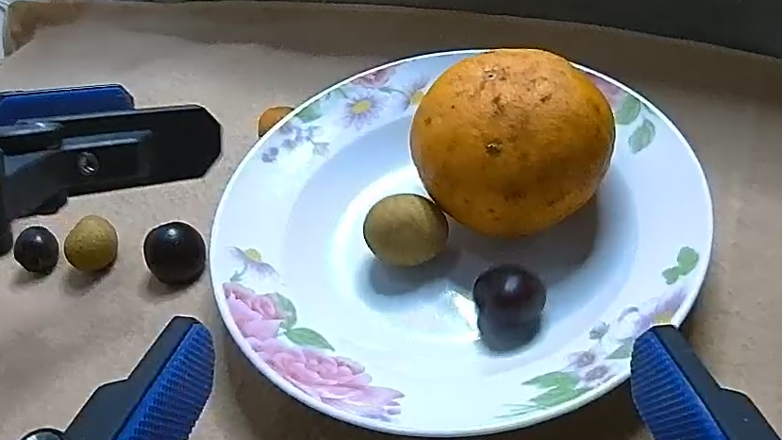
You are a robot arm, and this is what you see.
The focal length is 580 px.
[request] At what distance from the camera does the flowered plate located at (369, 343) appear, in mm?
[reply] That's 185 mm.
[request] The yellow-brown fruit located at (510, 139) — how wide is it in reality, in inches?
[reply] 2.7 in or so.
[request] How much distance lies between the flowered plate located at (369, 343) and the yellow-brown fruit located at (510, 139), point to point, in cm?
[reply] They're about 8.0 cm apart.
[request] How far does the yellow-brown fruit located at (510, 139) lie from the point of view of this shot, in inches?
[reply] Estimated at 7.1 in.
